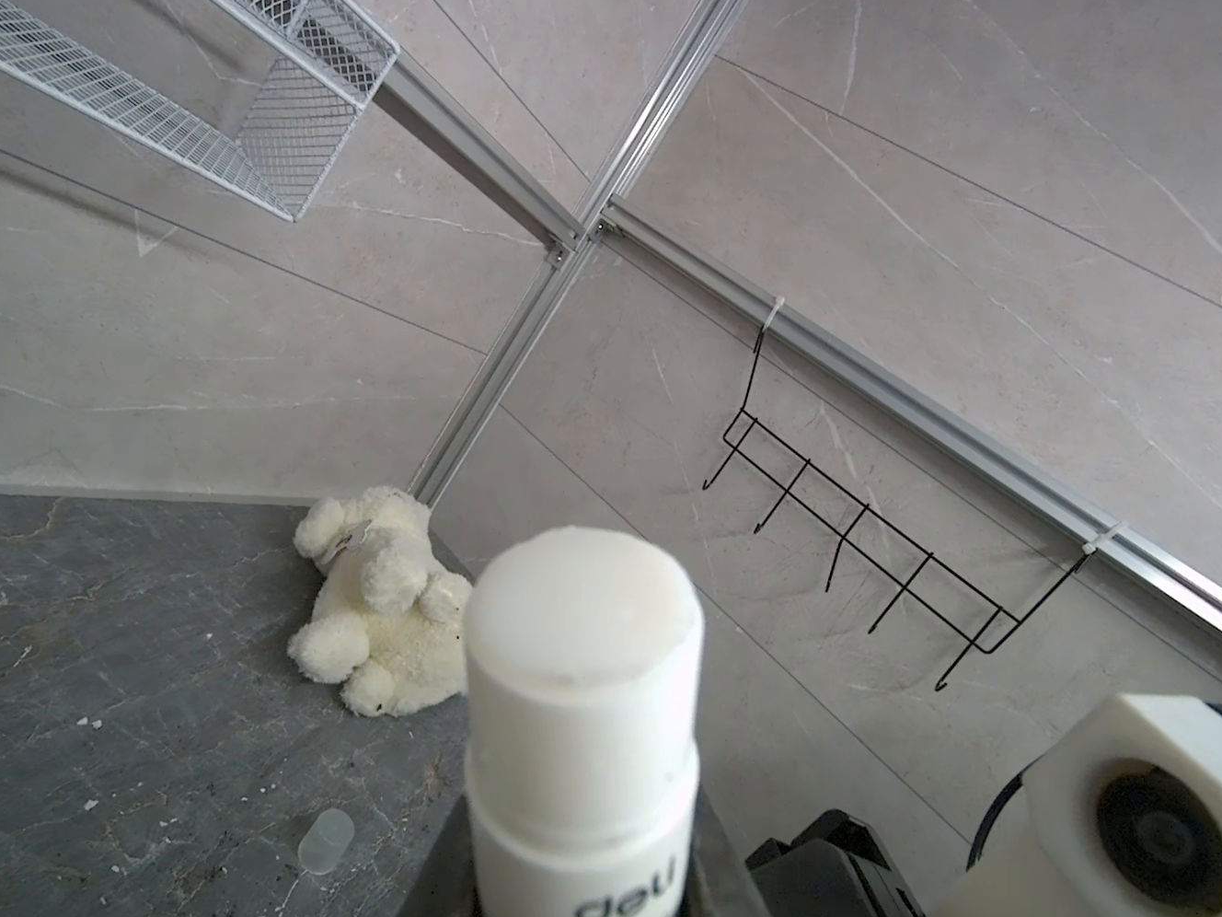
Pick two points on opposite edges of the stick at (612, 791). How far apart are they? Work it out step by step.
True size ≈ 2.3 cm
Opposite edges: (465, 791), (697, 791)
Size in pixels = 697 − 465 = 232 px
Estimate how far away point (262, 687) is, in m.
0.471
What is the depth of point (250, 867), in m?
0.363
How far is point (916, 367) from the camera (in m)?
0.658
